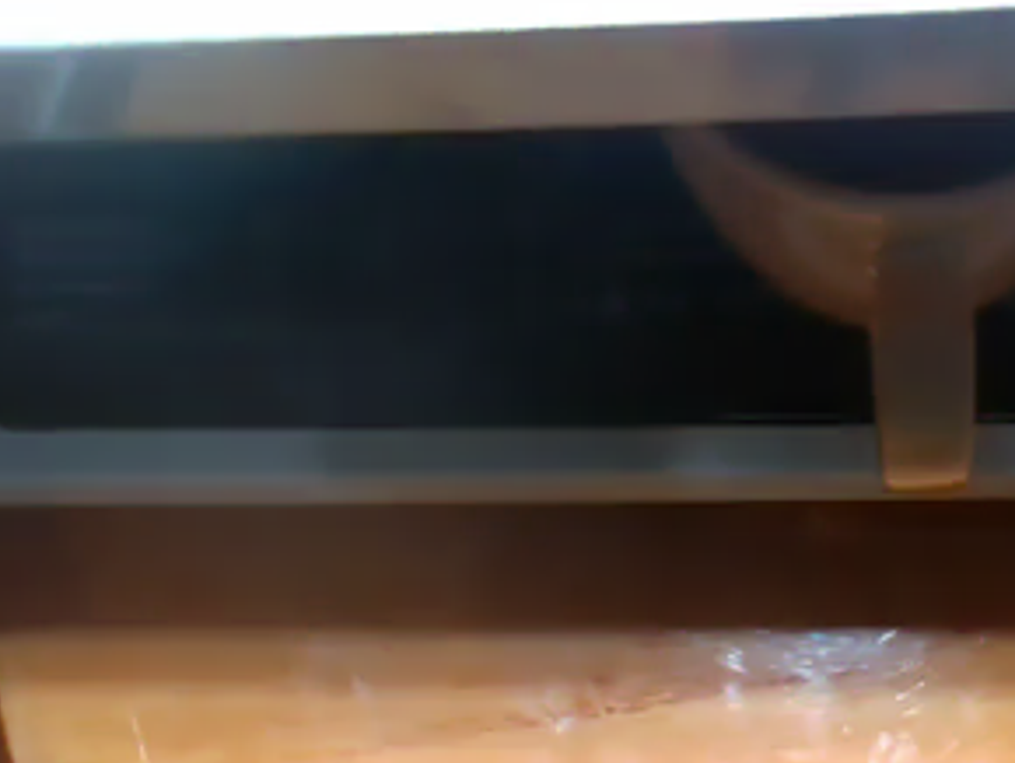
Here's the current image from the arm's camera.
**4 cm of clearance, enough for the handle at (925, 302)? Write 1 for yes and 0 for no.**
1

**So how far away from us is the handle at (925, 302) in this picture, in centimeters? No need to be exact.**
around 24 cm

